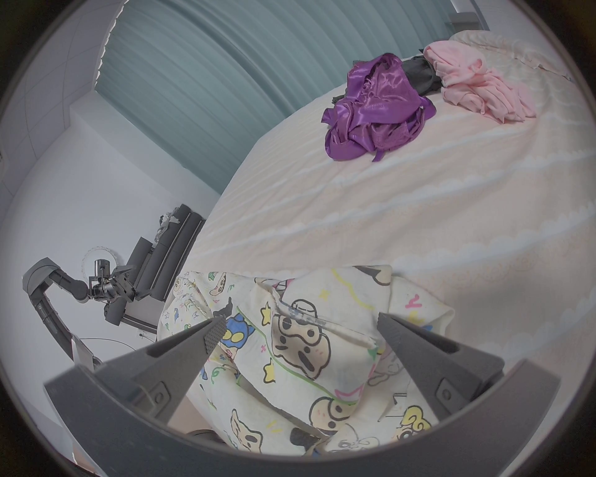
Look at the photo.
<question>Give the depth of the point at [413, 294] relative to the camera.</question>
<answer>8.5 centimeters</answer>
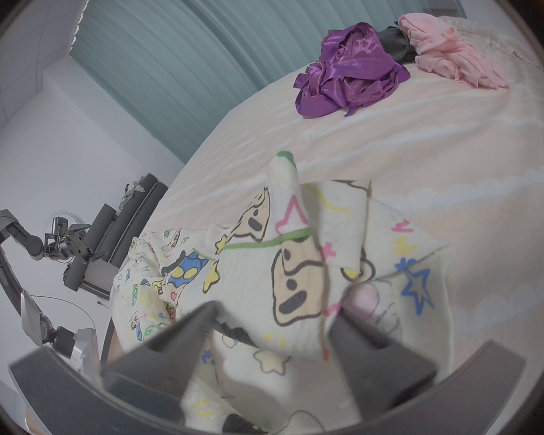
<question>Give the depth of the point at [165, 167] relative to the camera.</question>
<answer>194.3 centimeters</answer>
